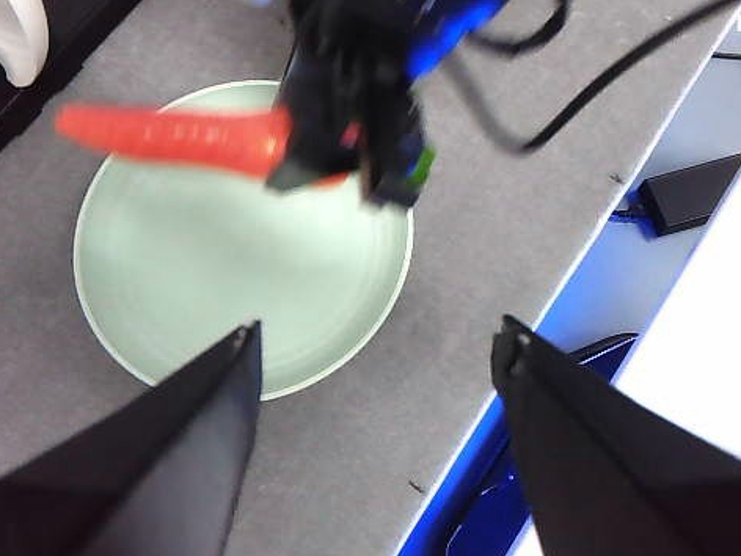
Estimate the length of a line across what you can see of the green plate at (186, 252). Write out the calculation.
Real size ≈ 18.8 cm
Edge pixels: (73, 268), (396, 295)
Size in the image = √((396 − 73)² + (295 − 268)²) = 324 px
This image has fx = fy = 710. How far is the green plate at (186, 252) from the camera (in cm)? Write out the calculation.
Distance from the camera = focal length × real size / size in the image = 710 × 18.8 / 324 = 41.2 cm
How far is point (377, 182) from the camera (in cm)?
25.5
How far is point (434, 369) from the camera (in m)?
0.409
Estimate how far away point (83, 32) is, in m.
0.484
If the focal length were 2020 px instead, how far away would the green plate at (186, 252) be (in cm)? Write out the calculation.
Distance from the camera = focal length × real size / size in the image = 2020 × 18.8 / 324 = 117.2 cm
